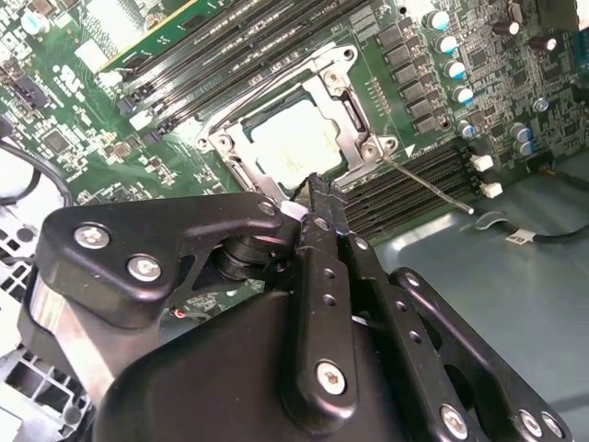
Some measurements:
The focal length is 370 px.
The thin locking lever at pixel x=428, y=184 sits 22 centimetres from the camera.
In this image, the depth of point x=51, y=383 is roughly 23 centimetres.
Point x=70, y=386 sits 24 centimetres from the camera.
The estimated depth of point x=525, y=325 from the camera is 16 centimetres.
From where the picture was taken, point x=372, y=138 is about 21 centimetres away.
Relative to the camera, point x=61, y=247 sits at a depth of 6 centimetres.
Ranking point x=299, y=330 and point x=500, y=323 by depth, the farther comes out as point x=500, y=323.
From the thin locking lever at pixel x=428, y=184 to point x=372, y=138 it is 5 centimetres.
